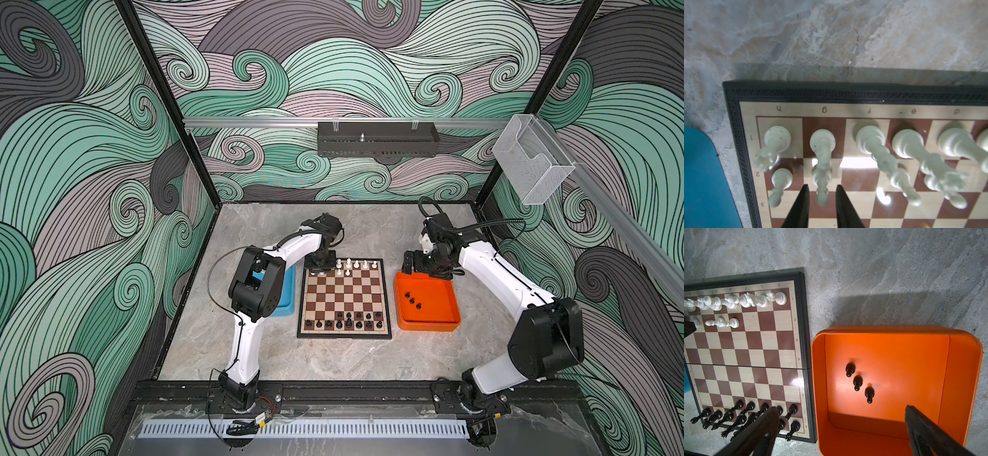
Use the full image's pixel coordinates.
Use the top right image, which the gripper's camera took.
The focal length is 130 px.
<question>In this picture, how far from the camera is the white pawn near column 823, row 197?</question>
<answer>81mm</answer>
